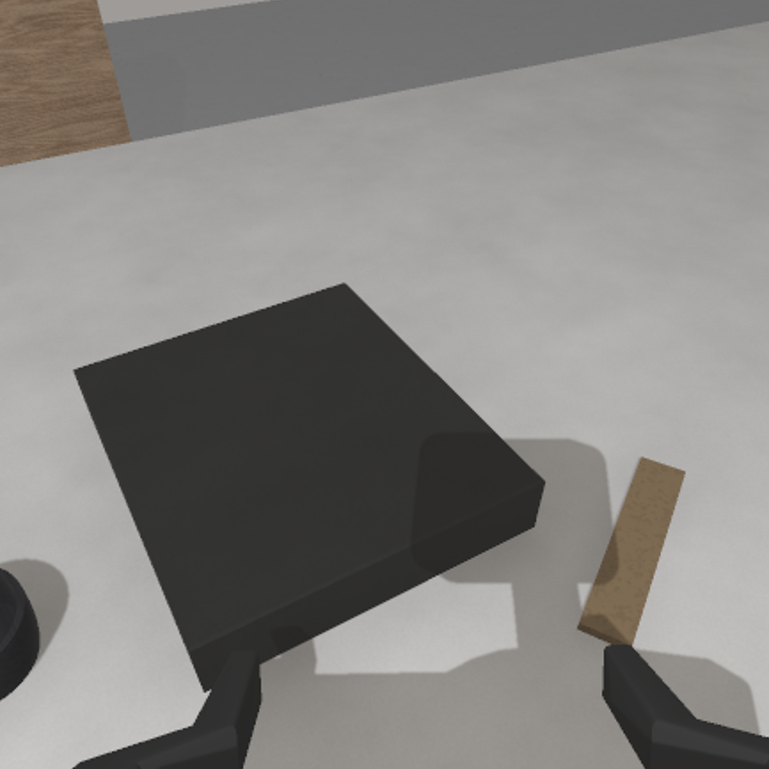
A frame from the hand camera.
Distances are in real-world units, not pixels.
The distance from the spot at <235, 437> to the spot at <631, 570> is 4.7 inches.
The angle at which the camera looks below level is 41 deg.
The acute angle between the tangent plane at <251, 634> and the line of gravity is 0 deg.
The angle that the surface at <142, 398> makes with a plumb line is 90 deg.
